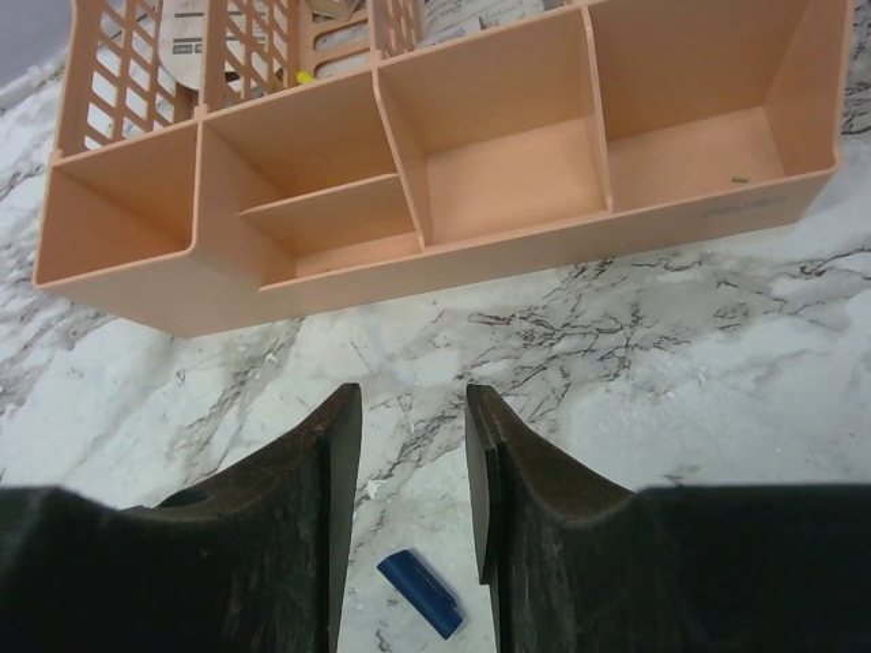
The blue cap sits 12.1 cm from the gripper's fingertips.
